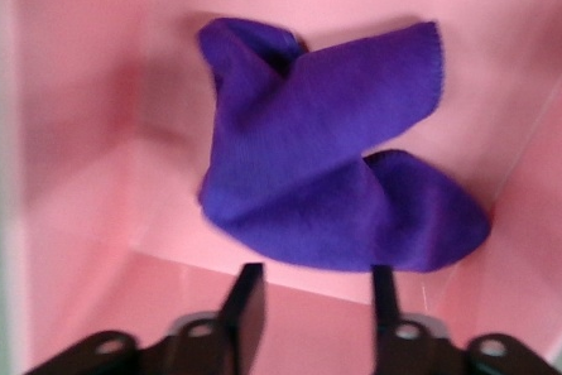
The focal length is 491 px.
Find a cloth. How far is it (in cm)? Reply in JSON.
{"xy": [324, 169], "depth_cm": 24.3}
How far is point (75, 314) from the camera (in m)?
0.273
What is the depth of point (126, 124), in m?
0.275
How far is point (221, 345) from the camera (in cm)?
11.2
